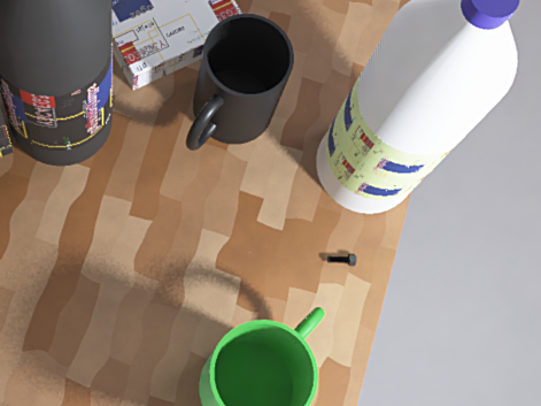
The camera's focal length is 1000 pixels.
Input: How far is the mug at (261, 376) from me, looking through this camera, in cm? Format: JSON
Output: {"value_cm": 81.4}
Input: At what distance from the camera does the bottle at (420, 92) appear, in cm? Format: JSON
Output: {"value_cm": 64.5}
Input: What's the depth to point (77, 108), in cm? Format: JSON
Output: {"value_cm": 73.1}
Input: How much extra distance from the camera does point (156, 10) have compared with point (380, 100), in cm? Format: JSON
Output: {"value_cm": 17.4}
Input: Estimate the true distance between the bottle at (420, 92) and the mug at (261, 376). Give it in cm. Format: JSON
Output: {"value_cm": 29.0}
